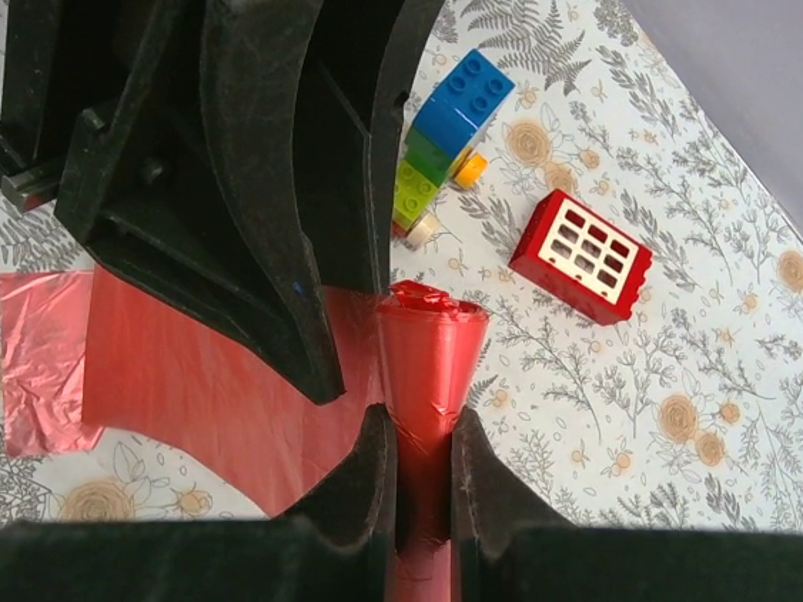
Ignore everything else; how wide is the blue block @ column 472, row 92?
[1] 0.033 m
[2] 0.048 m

[1]

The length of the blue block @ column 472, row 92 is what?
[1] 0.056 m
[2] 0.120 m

[1]

